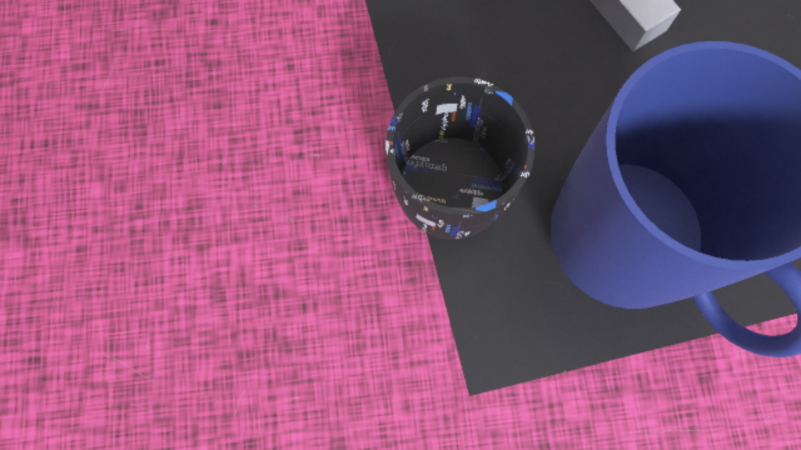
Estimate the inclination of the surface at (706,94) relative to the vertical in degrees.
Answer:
1
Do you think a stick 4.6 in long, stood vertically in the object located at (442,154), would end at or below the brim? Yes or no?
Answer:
No
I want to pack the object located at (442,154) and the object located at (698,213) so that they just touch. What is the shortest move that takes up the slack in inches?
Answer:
0.8
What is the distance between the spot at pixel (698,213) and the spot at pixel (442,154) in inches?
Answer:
5.8
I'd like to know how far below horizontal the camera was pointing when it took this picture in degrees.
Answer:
74
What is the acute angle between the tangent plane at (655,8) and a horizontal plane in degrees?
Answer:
0
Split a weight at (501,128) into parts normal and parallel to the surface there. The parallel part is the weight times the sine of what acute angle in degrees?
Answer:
87
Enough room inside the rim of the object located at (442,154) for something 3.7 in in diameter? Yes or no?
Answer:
No
